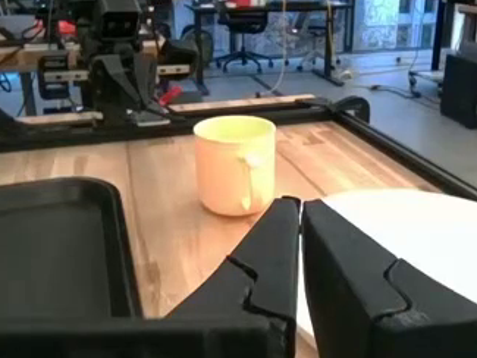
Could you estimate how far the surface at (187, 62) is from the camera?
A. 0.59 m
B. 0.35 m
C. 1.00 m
A

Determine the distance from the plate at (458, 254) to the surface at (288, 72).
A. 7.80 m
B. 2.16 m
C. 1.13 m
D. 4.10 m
D

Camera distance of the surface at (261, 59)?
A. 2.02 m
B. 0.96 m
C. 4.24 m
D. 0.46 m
C

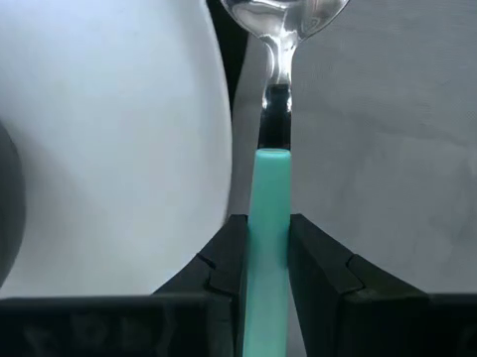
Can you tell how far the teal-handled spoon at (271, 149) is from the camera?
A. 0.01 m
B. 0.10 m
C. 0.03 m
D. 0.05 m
B

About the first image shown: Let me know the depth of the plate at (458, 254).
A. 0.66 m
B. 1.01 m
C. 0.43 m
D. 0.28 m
C

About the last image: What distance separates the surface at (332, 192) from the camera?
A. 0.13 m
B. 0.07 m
A

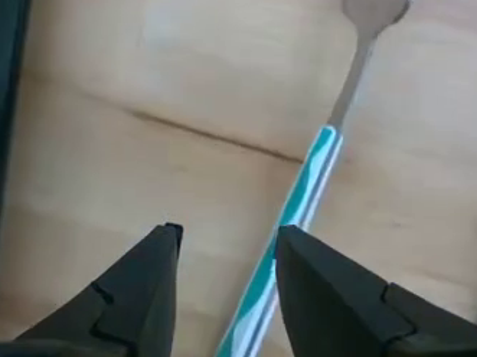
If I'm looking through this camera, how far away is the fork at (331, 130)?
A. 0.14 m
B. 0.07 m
A

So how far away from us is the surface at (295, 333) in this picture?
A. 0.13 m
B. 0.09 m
B

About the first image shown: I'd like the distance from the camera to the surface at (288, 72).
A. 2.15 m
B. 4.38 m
B

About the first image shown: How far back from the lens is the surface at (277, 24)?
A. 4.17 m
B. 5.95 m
A

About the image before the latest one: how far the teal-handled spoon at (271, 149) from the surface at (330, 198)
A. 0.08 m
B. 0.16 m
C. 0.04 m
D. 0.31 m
C

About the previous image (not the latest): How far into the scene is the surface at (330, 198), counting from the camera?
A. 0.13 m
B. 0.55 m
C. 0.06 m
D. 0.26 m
A

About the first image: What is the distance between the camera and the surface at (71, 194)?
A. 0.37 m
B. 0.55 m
B

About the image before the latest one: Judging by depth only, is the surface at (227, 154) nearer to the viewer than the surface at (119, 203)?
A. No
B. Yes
B

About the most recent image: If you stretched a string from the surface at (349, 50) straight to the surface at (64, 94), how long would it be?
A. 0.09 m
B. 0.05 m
A

